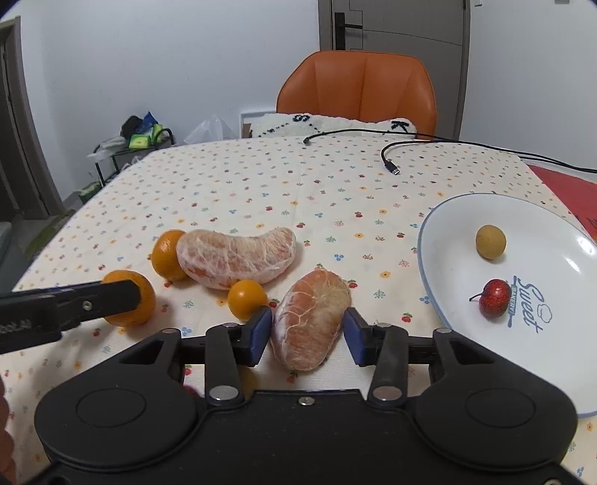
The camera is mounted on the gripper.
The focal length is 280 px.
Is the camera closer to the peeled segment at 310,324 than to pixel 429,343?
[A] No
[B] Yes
A
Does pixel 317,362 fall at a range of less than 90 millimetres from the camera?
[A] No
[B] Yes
A
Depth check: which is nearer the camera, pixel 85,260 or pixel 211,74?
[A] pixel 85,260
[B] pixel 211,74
A
